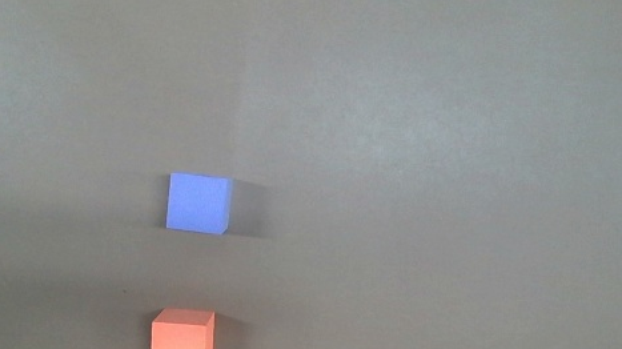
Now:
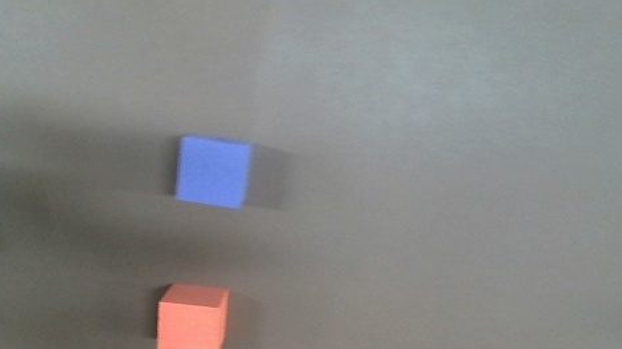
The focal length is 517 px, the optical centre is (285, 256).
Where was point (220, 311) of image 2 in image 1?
[208, 329]
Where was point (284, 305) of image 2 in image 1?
[267, 325]
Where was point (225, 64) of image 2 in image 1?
[208, 112]
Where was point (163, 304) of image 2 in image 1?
[154, 324]
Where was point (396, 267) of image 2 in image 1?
[366, 286]
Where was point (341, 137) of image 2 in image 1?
[311, 171]
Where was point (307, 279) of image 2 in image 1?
[286, 299]
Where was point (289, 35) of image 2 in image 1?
[262, 85]
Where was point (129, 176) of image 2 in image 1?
[125, 211]
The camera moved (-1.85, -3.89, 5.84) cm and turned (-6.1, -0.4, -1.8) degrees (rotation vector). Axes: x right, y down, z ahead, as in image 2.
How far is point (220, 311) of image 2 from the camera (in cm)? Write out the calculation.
Match in image 1: (208, 329)
Lens distortion: small
With the camera's turn undone = (208, 329) rotated by (6.1, 0.4, 1.8) degrees = (211, 271)
Disparity in y = 271 - 311 = -40 px
Pixels from centre = 271 - 256 = 15 px
Depth = (focal length * move down - pixels from centre * move ahead) / disparity = (517 * (-3.89) - 15 * 5.84) / (-40) = (-2011.13 - 87.6) / (-40) = -2098.73 / (-40) = 52.5 cm
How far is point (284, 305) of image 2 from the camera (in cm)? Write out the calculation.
Match in image 1: (267, 325)
Lens distortion: small
With the camera's turn undone = (267, 325) rotated by (6.1, 0.4, 1.8) degrees = (269, 269)
Disparity in y = 269 - 305 = -36 px
Pixels from centre = 269 - 256 = 13 px
Depth = (focal length * move down - pixels from centre * move ahead) / disparity = (517 * (-3.89) - 13 * 5.84) / (-36) = (-2011.13 - 75.92) / (-36) = -2087.05 / (-36) = 58.0 cm
